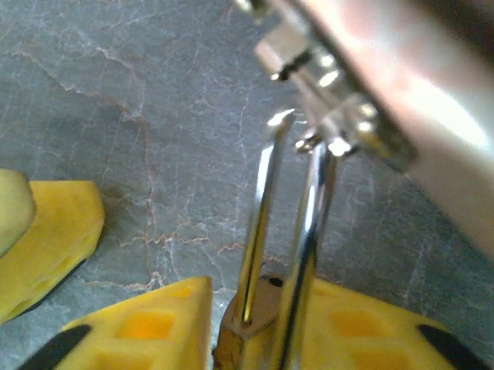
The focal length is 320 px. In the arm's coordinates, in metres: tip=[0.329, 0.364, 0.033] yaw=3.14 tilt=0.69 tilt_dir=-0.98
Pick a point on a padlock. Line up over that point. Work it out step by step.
Padlock: at (252, 325)
Spot straight below the gripper: (252, 290)
Offset right in the image: about 0.005 m
Offset up in the image: about -0.006 m
Image right, in the arm's axes = (cos(yaw), sin(yaw)) = (cos(3.14), sin(3.14)) = (-1.000, 0.002)
Image up, in the arm's axes = (-sin(yaw), cos(yaw)) = (-0.002, -1.000)
Move = offset right * image right + offset up * image up = 0.005 * (-1.000, 0.002) + (-0.006) * (-0.002, -1.000) = (-0.005, 0.006) m
Target = tip + move = (0.329, 0.364) + (-0.005, 0.006) = (0.324, 0.370) m
Length of the move = sqrt((-0.005)^2 + 0.006^2) = 0.008 m
Lined up to begin with (within 0.02 m)? 0.008 < 0.02, so yes
